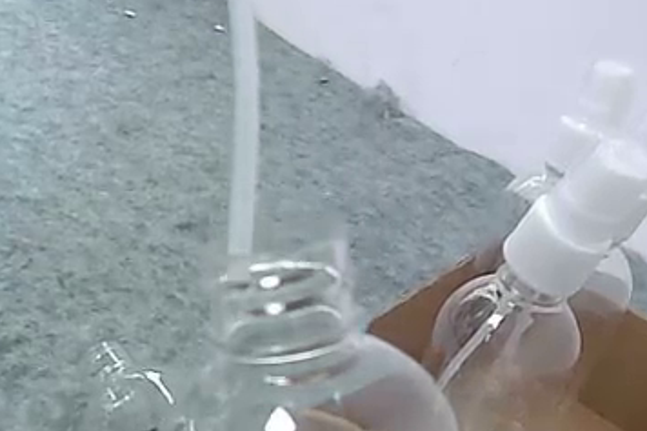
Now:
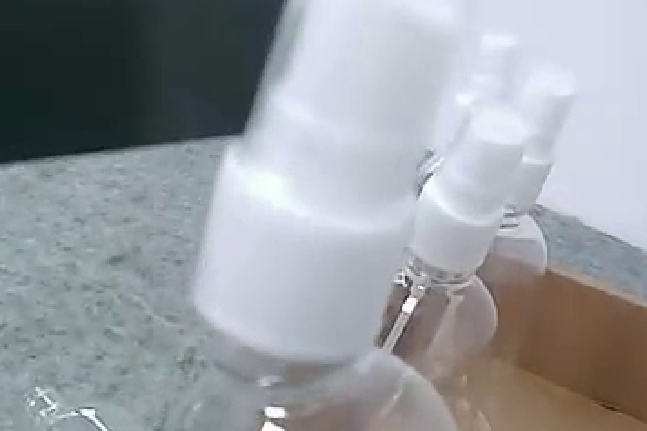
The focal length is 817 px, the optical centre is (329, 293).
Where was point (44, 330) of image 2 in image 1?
[109, 285]
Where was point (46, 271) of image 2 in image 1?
[116, 227]
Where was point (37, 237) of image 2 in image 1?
[112, 192]
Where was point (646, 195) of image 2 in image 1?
out of view
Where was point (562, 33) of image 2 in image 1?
out of view
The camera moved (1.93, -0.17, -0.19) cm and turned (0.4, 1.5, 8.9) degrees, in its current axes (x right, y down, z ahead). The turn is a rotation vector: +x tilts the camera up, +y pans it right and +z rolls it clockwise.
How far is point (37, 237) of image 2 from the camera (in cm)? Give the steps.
Same point in image 1: (112, 192)
Lens distortion: small
Corrected for the turn = (112, 192) rotated by (-0.4, -1.5, -8.9) degrees = (76, 234)
Parallax in x = 76 − 37 = 39 px
Pixels from centre = 76 − 329 = -253 px
Depth = (focal length × move right − pixels from centre × move ahead) ÷ parallax = (817 × 1.93 − (-253) × (-0.19)) ÷ 39 = (1576.81 − 48.07) ÷ 39 = 1528.74 ÷ 39 = 39.2 cm
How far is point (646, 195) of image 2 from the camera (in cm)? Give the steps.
Same point in image 1: out of view, so can't triangulate
Depth ≈ 52.8 cm
